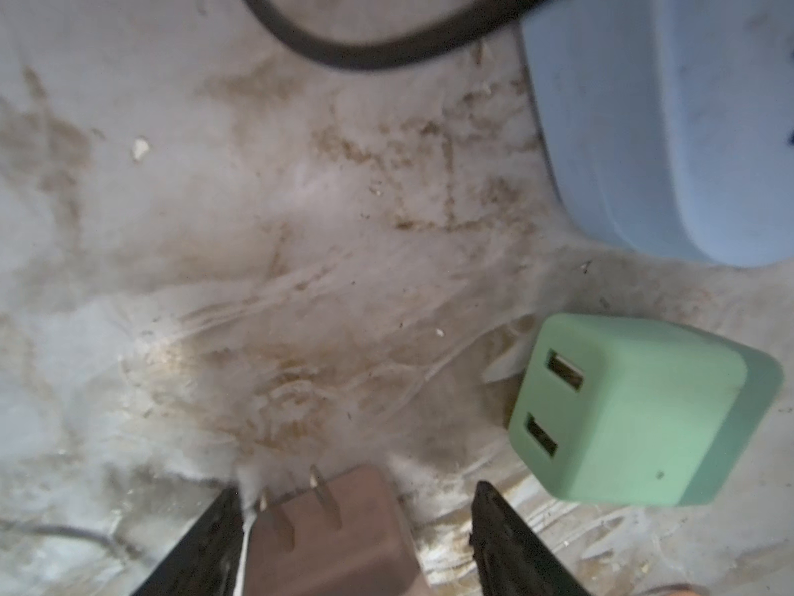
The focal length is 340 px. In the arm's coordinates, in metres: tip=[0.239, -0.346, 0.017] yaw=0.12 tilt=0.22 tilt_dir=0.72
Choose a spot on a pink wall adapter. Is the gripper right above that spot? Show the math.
Pink wall adapter: pixel (335, 535)
Going straight down, the gripper lands at: (349, 490)
Offset right in the image ≈ -0.006 m
Offset up in the image ≈ 0.007 m, after correcting for the viewing angle (in raw pixels, the point is below the landing spot)
Image right, in the arm's axes = (cos(yaw), sin(yaw)) = (cos(0.12), sin(0.12)) = (0.993, 0.120)
Image up, in the arm's axes = (-sin(yaw), cos(yaw)) = (-0.120, 0.993)
Move = offset right * image right + offset up * image up = -0.006 * (0.993, 0.120) + 0.007 * (-0.120, 0.993) = (-0.007, 0.006) m
Target = tip + move = (0.239, -0.346) + (-0.007, 0.006) = (0.232, -0.340) m
Length of the move = sqrt((-0.007)^2 + 0.006^2) = 0.009 m
Lined up (within 0.02 m)? 0.009 < 0.02, so yes
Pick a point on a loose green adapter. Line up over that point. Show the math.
Loose green adapter: pixel (632, 411)
Going straight down, the gripper lands at: (349, 490)
Offset right in the image ≈ 0.057 m
Offset up in the image ≈ 0.037 m
Image right, in the arm's axes = (cos(yaw), sin(yaw)) = (cos(0.12), sin(0.12)) = (0.993, 0.120)
Image up, in the arm's axes = (-sin(yaw), cos(yaw)) = (-0.120, 0.993)
Move = offset right * image right + offset up * image up = 0.057 * (0.993, 0.120) + 0.037 * (-0.120, 0.993) = (0.052, 0.044) m
Target = tip + move = (0.239, -0.346) + (0.052, 0.044) = (0.291, -0.302) m
Length of the move = sqrt(0.052^2 + 0.044^2) = 0.068 m
Lined up before the move (within 0.02 m)? 0.068 >= 0.02, so no
